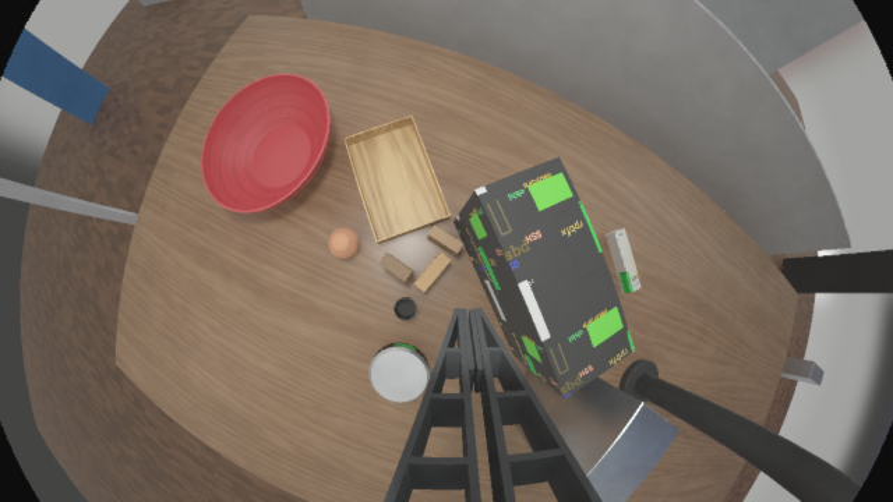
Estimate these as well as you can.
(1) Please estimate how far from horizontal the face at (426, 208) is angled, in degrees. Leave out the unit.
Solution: 0
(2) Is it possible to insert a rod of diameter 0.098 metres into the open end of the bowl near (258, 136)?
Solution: Yes
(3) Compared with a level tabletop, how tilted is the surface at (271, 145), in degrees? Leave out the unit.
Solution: 0
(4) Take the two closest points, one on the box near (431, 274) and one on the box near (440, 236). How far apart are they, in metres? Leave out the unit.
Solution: 0.007
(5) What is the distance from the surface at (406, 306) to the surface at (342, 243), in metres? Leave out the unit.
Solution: 0.126
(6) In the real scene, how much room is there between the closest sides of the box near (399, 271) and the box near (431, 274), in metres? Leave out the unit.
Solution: 0.010
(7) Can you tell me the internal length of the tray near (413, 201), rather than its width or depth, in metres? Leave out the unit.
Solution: 0.159
